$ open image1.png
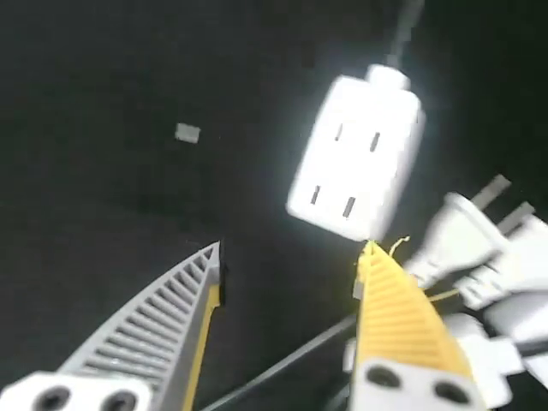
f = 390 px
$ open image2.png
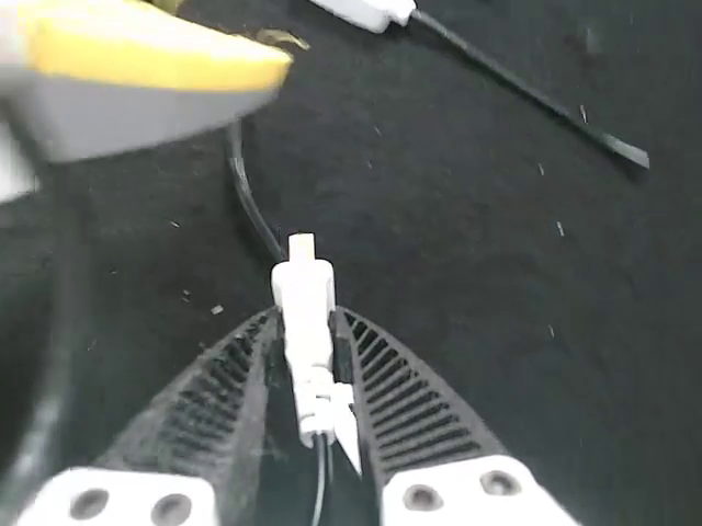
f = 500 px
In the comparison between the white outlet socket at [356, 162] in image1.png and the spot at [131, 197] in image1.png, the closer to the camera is the white outlet socket at [356, 162] in image1.png.
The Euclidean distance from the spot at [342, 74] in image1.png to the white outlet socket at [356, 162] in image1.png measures 37 mm.
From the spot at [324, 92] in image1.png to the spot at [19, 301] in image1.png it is 154 mm.
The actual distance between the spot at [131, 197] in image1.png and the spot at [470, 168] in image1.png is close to 127 mm.
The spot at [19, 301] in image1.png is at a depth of 169 mm.
